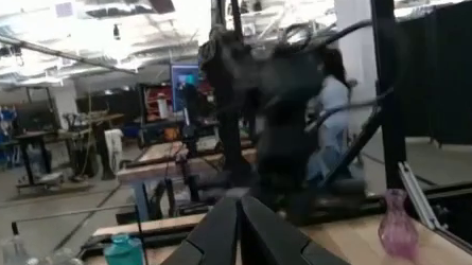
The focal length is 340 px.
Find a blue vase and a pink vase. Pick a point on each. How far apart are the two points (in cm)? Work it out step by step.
Blue vase: at (123, 252), depth ≈ 61.5 cm
Pink vase: at (399, 235), depth ≈ 57.3 cm
Gap in the image plane ≈ 47.5 cm
Depth gap = 61.5 − 57.3 = 4.2 cm
Total distance = √(gap in the image plane² + depth gap²) = √(47.5² + 4.2²) = 47.7 cm
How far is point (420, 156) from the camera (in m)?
3.880
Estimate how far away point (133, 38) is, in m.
5.174
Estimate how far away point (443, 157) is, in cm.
367.8
